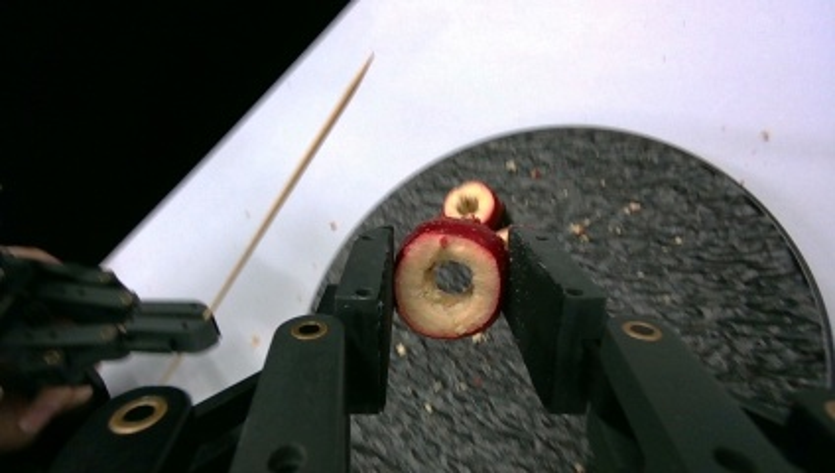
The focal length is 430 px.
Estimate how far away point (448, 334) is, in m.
0.108
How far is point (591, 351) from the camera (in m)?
0.072
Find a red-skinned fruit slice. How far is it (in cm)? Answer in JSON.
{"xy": [444, 314], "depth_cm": 10.8}
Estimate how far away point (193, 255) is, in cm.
37.3
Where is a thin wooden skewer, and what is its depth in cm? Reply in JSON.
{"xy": [325, 129], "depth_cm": 38.5}
